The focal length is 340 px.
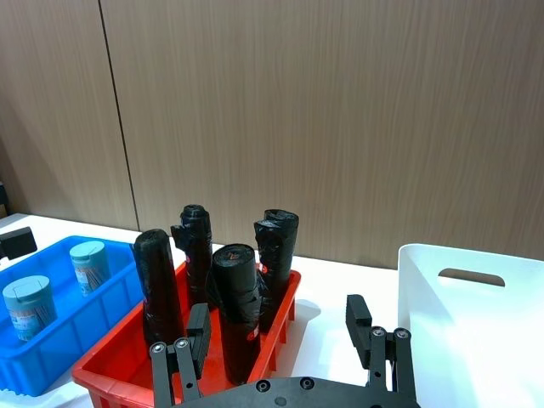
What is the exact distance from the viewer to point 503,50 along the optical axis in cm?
44.6

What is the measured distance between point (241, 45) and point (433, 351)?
533 mm

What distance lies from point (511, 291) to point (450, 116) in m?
0.25

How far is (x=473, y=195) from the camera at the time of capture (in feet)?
1.71

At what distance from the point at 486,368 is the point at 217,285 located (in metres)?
0.34

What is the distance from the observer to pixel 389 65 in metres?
0.49

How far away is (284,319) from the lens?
39.4cm

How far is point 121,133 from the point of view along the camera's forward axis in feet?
2.23

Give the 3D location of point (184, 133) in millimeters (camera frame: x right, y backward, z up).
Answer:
(-165, -638, 136)

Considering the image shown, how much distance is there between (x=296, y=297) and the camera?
537 millimetres

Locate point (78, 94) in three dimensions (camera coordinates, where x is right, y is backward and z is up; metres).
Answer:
(-0.391, -0.676, 0.223)

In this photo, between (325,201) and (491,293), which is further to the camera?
(325,201)

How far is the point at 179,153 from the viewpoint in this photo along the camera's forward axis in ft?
2.15

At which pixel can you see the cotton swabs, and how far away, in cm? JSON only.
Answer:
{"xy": [89, 266], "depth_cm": 49.9}

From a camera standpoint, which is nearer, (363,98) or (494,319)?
(494,319)

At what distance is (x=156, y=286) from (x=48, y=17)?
1.947 feet

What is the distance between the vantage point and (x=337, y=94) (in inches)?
20.94

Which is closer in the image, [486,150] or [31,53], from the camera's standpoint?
[486,150]
